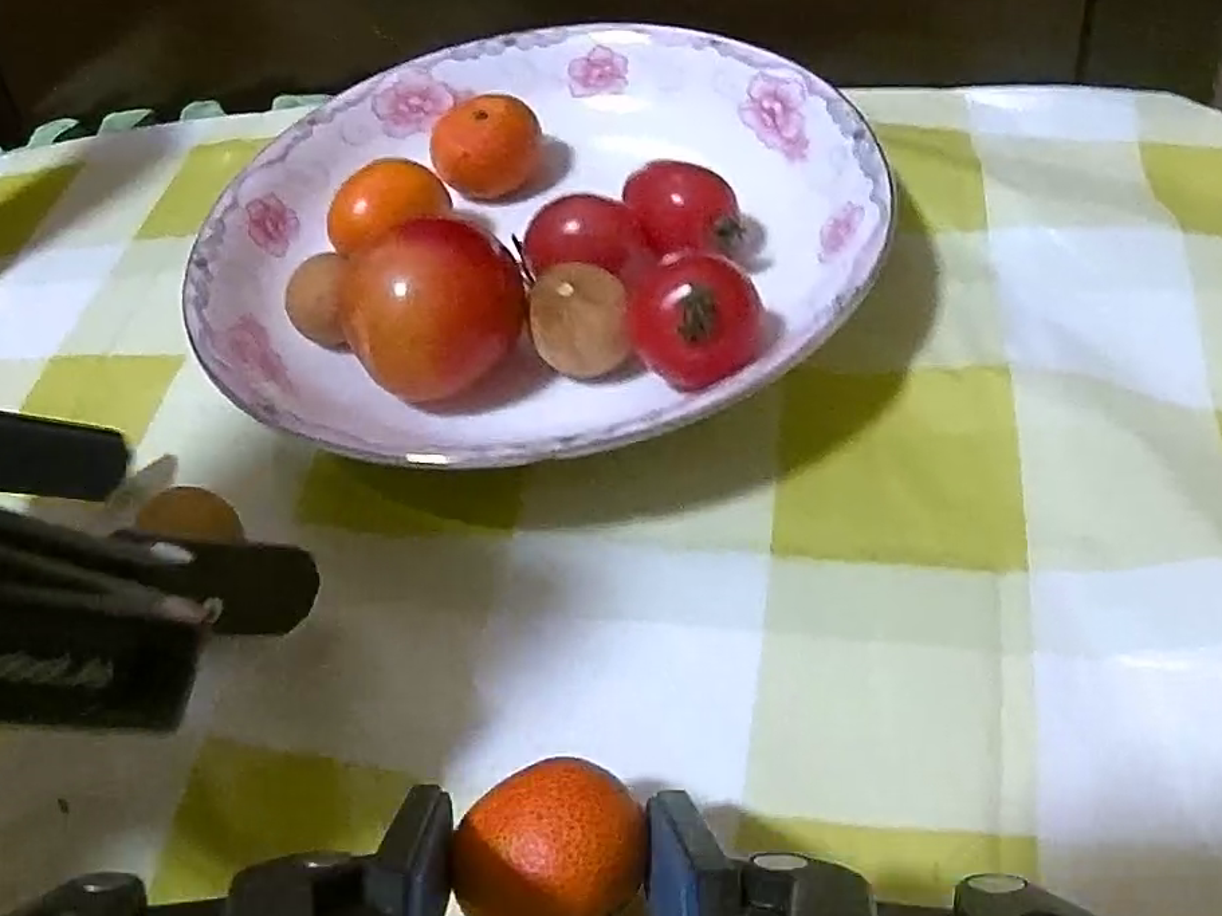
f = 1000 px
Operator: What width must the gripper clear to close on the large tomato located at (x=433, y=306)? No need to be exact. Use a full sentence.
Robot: In reality, the large tomato located at (x=433, y=306) is 42 mm wide.
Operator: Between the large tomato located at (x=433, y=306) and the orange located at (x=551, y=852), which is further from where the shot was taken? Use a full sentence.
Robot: Ranking the orange located at (x=551, y=852) and the large tomato located at (x=433, y=306) by depth, the farther comes out as the large tomato.
